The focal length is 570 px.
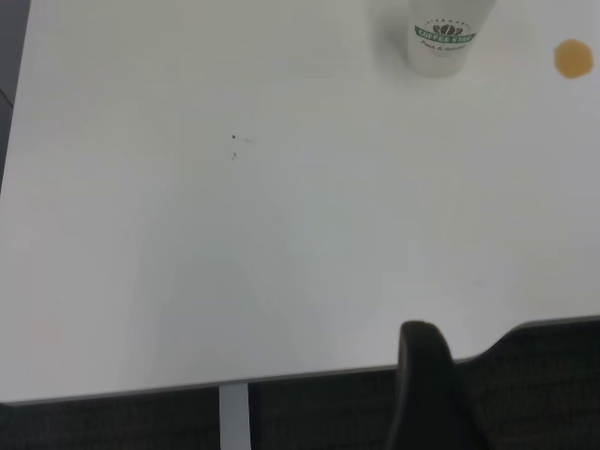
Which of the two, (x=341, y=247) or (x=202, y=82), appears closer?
(x=341, y=247)

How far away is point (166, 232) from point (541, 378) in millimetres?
1115

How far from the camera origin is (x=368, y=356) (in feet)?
1.54

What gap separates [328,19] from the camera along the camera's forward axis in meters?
0.63

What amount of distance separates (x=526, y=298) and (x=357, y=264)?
14.4 centimetres

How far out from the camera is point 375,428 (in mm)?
1311

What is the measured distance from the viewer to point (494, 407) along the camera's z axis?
4.325 feet

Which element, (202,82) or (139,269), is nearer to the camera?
(139,269)

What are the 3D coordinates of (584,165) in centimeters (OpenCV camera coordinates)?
(26.1, -6.3, 54.5)

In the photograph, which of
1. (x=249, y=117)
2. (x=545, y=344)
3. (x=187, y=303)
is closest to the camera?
(x=187, y=303)

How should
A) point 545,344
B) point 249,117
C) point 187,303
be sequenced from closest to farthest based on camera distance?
point 187,303 → point 249,117 → point 545,344

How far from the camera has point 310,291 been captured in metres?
0.49

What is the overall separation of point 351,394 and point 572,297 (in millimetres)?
919

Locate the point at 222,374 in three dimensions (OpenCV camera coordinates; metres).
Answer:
(-0.068, 0.116, 0.466)

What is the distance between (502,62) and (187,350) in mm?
424

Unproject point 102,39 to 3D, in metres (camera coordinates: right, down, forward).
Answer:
(-0.218, -0.206, 0.622)

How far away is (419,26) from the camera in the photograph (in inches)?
21.08

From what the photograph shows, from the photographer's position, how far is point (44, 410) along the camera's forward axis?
135.1cm

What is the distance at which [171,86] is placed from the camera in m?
0.59

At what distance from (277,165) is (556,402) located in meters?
1.07

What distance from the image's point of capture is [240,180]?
0.54 meters

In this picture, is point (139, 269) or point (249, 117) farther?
point (249, 117)

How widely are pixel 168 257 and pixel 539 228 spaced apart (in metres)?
0.33
